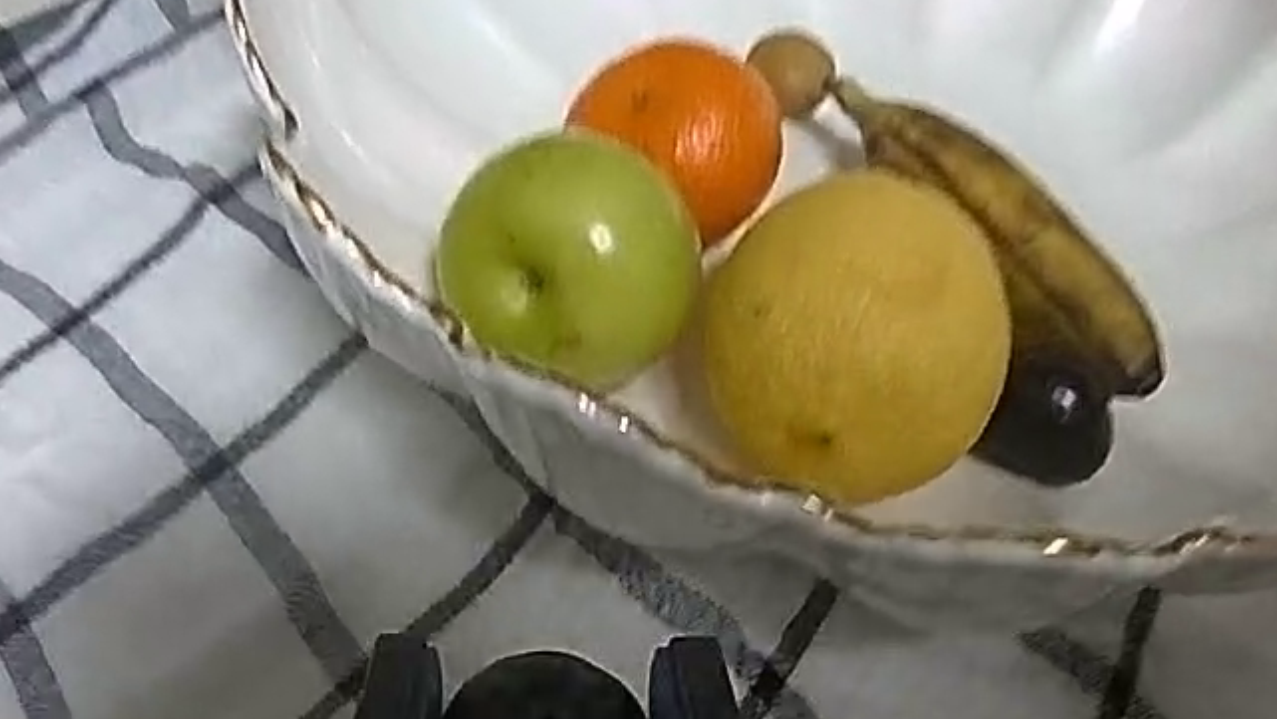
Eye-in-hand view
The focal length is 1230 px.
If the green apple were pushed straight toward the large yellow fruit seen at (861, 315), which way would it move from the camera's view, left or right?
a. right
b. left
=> a
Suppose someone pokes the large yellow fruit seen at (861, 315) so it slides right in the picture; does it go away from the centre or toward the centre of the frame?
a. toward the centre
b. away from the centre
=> b
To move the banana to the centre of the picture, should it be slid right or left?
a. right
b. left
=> b
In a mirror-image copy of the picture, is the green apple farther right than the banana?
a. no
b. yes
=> b
